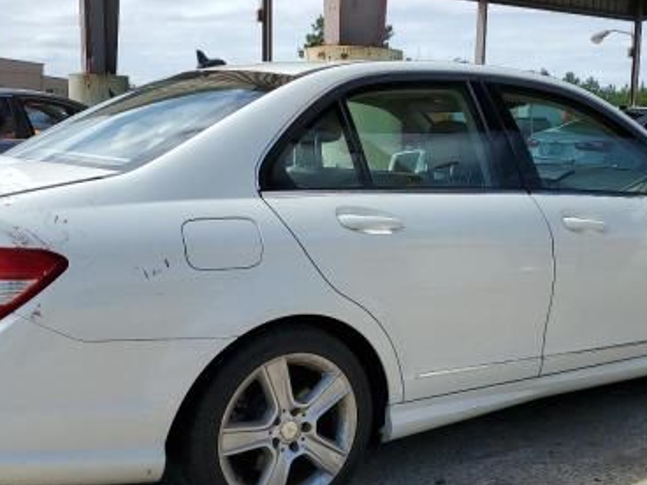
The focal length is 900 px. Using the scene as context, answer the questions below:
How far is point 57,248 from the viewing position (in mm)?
2469

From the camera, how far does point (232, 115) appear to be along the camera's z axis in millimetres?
2959

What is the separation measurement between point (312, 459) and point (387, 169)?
105 cm

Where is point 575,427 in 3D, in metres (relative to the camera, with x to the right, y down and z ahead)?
(1.11, 0.81, 3.87)

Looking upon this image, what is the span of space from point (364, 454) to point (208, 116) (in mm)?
1322

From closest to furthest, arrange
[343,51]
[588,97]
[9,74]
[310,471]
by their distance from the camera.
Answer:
[310,471] < [588,97] < [343,51] < [9,74]

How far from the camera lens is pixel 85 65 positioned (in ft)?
51.1

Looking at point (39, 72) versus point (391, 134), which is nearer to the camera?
point (391, 134)

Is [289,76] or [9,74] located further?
[9,74]

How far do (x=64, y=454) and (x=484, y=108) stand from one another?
202cm

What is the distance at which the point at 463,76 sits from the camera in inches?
139

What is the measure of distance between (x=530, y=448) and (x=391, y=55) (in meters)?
4.65

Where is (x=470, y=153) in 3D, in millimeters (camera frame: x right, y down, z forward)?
(560, -336, 3434)

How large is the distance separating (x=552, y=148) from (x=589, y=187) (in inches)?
8.9

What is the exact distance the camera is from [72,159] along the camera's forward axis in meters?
3.13

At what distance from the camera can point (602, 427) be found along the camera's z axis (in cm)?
386

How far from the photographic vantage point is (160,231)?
8.53 feet

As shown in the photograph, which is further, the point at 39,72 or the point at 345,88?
the point at 39,72

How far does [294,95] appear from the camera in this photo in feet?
10.0

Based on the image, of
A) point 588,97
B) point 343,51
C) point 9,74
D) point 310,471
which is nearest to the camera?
point 310,471

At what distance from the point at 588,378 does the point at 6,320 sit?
91.6 inches

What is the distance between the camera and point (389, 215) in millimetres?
3047

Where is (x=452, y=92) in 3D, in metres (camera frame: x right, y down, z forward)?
(0.50, -0.58, 3.49)
